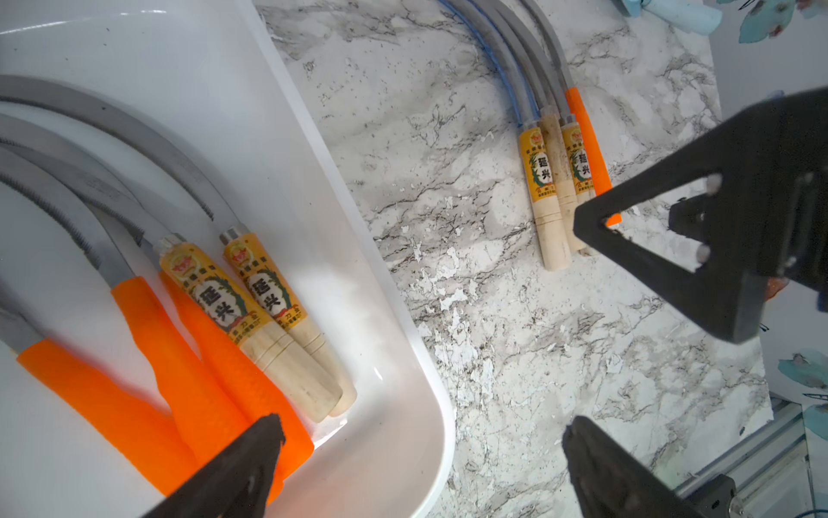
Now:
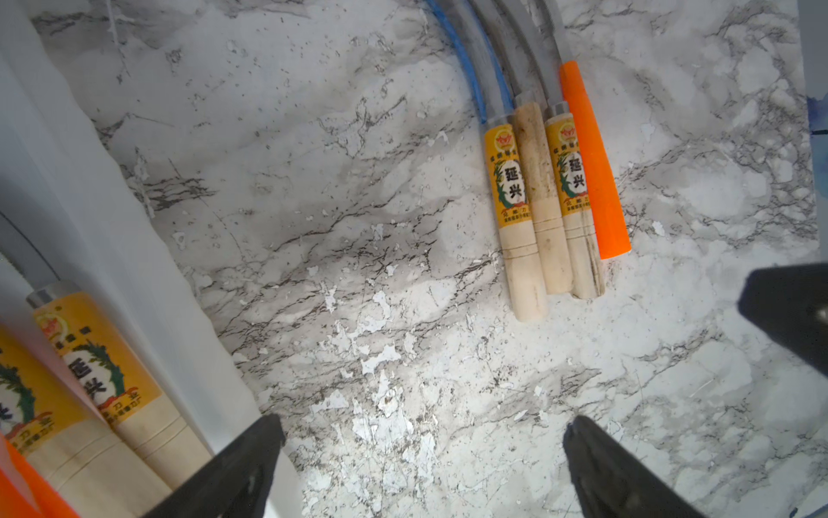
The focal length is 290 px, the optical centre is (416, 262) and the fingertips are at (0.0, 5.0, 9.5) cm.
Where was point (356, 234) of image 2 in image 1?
[434, 203]
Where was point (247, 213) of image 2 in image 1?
[359, 183]
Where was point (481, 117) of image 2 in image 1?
[517, 122]
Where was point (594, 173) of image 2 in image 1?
[595, 165]
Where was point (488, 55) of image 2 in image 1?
[520, 79]
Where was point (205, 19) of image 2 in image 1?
[330, 41]
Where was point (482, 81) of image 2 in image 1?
[517, 97]
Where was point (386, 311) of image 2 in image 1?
[456, 262]
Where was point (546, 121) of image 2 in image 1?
[561, 127]
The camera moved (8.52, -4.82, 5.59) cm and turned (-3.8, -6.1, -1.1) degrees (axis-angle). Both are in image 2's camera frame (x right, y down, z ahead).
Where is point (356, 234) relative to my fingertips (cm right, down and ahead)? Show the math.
Same point in image 1: (434, 203)
Lens distortion: small
With the camera's turn undone = (434, 203) rotated by (3.8, 6.1, 1.1) degrees = (467, 182)
Parallax in x = 467 − 356 = 111 px
Pixels from centre = 467 − 416 = 51 px
Depth = (focal length × move right − pixels from centre × move ahead) / parallax = (290 × 8.52 − 51 × 5.59) / 111 = (2470.8 − 285.09) / 111 = 2185.71 / 111 = 19.7 cm
Right of the camera = (x − centre x) × depth / focal length = (356 − 416) × 19.7 / 290 = -4.1 cm
Down from the camera = (y − centre y) × depth / focal length = (234 − 262) × 19.7 / 290 = -1.9 cm
Offset = (right, down, depth) − fingertips = (-4.1, -1.9, 19.7) − (0.0, 5.0, 9.5) = (-4.1, -6.9, 10.2) cm
Between the fingers? no
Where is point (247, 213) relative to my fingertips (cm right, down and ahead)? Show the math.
Same point in image 1: (359, 183)
Lens distortion: small
With the camera's turn undone = (359, 183) rotated by (3.8, 6.1, 1.1) degrees = (391, 162)
Parallax in x = 391 − 247 = 144 px
Pixels from centre = 391 − 416 = -25 px
Depth = (focal length × move right − pixels from centre × move ahead) / parallax = (290 × 8.52 − (-25) × 5.59) / 144 = (2470.8 − (-139.75)) / 144 = 2610.55 / 144 = 18.1 cm
Right of the camera ≈ -10.6 cm
Down from the camera ≈ -2.9 cm
Offset = (right, down, depth) − fingertips = (-10.6, -2.9, 18.1) − (0.0, 5.0, 9.5) = (-10.6, -7.9, 8.6) cm
Between the fingers? no
